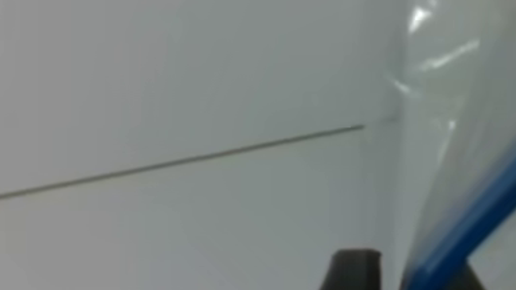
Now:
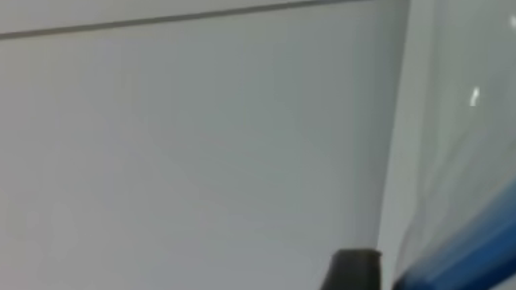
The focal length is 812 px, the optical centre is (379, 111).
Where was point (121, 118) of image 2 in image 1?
[151, 261]
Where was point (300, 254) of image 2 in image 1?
out of view
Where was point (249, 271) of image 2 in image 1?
out of view
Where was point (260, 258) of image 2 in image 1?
out of view
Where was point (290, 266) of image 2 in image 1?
out of view
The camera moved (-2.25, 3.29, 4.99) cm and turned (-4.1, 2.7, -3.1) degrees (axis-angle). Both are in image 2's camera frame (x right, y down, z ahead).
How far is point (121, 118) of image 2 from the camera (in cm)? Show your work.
In image 1: (151, 261)
Lens distortion: small
With the camera's turn undone = (151, 261) rotated by (4.1, -2.7, 3.1) degrees = (105, 190)
Parallax in y = 190 - 118 = 72 px
Pixels from centre = 190 - 111 = 79 px
Depth = (focal length * move down - pixels from centre * move ahead) / parallax = (812 * 3.29 - 79 * 4.99) / 72 = (2671.48 - 394.21) / 72 = 2277.27 / 72 = 31.6 cm
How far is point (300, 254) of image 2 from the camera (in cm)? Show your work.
In image 1: out of view, so can't triangulate
Depth ~ 29.3 cm
